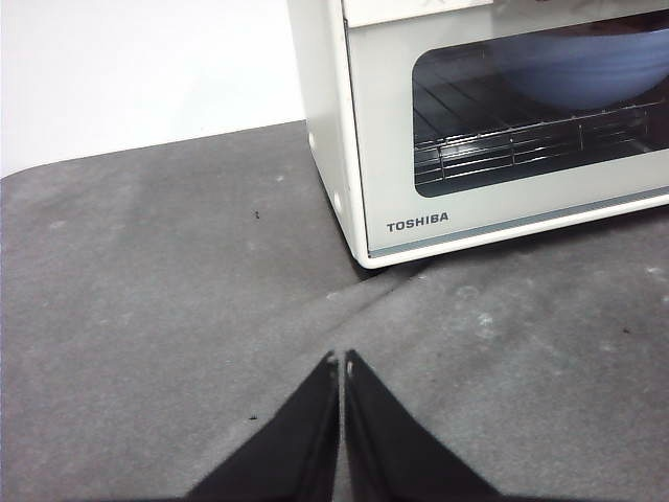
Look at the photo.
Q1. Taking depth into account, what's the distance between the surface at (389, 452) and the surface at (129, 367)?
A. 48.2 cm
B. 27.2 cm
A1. B

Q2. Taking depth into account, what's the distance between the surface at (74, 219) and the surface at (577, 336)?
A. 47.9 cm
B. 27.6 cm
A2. A

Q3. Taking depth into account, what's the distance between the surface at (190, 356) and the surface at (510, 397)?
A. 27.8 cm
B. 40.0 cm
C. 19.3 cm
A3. C

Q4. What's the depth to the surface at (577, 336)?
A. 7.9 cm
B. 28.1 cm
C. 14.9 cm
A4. B

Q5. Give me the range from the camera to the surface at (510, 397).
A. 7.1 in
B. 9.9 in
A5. B

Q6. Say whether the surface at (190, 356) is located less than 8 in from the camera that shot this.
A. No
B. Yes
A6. A

